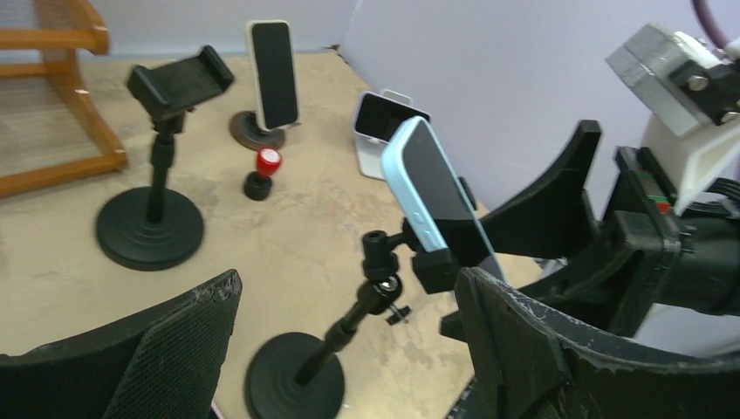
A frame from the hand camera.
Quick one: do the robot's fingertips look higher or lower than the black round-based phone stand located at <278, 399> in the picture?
In the picture, the robot's fingertips appear higher than the black round-based phone stand located at <278, 399>.

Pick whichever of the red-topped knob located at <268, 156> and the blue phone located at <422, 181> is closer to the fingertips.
It would be the blue phone.

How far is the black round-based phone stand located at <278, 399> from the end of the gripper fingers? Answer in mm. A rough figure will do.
Something like 306 mm.

